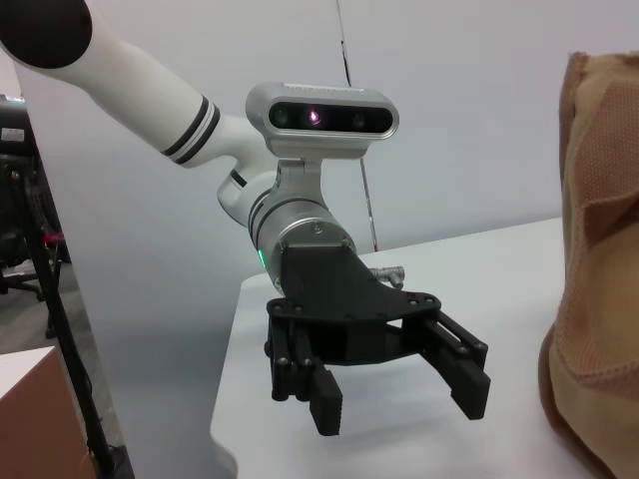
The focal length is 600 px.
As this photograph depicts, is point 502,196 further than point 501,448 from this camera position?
Yes

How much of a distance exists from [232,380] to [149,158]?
37.1 centimetres

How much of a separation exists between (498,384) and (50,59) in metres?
0.409

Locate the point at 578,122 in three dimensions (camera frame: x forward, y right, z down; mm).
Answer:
(374, 155, -73)

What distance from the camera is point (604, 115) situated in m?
0.358

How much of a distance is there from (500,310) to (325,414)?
0.365 meters

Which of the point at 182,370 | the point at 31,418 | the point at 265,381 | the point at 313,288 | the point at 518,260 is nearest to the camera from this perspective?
the point at 313,288

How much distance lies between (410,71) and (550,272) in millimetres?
322

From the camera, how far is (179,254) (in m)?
0.834

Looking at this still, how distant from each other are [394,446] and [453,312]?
0.216 metres

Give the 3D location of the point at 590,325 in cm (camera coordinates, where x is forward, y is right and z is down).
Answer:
(33.6, 14.5, 4.7)

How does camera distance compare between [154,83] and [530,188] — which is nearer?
[154,83]

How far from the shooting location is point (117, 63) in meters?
0.466

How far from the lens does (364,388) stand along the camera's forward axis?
50.2cm

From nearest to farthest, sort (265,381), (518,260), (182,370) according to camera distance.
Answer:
(265,381) < (518,260) < (182,370)

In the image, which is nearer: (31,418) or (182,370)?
(182,370)

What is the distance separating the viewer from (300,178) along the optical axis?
463mm

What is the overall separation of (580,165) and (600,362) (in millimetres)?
116

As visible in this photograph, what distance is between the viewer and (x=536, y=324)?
0.556 meters

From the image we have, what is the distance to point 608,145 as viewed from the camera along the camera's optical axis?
35.3 cm

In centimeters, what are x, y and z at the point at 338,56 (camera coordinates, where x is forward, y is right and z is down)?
(79.3, 1.7, -24.2)

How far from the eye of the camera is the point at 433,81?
807 mm

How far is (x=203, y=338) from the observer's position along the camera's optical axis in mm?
866
